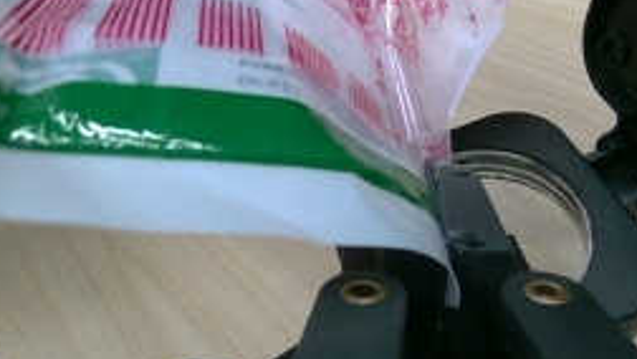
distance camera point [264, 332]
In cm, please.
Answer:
approximately 23.4 cm
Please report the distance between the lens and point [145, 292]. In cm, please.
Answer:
approximately 26.6 cm
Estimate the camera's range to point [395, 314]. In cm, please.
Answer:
approximately 6.6 cm
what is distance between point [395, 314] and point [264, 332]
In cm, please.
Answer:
approximately 17.7 cm
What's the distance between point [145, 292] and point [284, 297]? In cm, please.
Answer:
approximately 7.0 cm
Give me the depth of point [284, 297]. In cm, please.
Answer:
approximately 24.2 cm
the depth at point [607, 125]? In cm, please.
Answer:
approximately 25.0 cm
